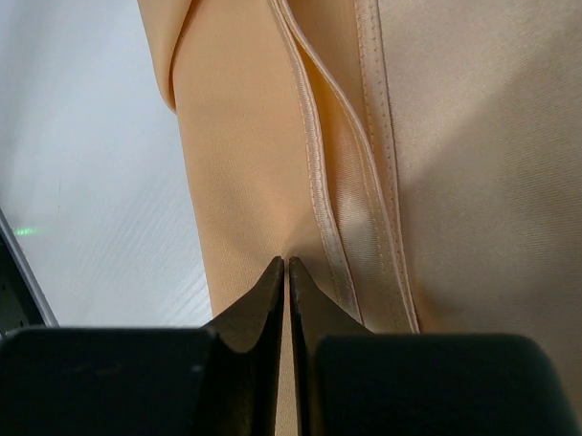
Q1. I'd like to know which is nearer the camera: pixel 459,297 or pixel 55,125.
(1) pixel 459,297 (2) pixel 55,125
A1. 1

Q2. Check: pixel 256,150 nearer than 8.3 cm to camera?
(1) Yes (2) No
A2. 2

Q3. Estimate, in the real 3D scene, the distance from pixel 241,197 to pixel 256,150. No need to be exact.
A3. 2 cm

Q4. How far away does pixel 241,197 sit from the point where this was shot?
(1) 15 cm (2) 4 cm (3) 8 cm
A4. 1

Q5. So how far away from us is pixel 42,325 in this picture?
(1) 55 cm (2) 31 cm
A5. 2

